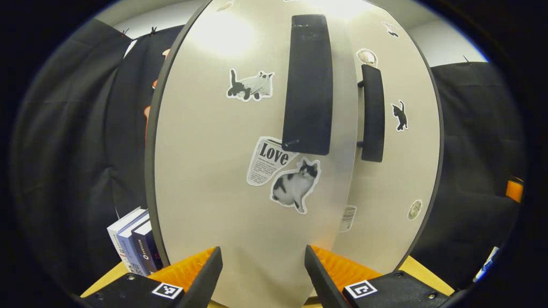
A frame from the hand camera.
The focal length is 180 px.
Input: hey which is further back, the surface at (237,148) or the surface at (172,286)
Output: surface at (237,148)
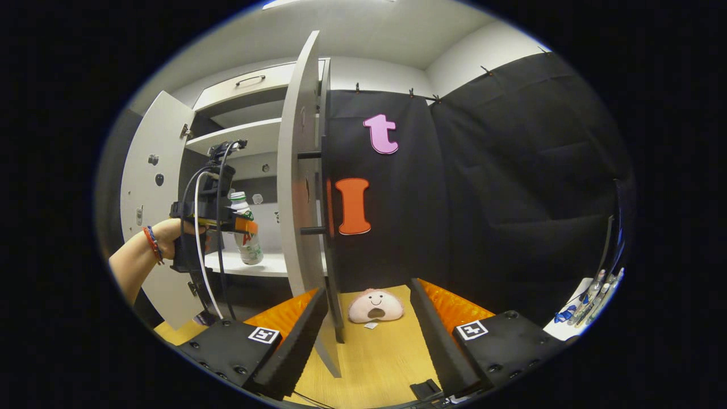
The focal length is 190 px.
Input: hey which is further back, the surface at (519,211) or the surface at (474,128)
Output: surface at (474,128)
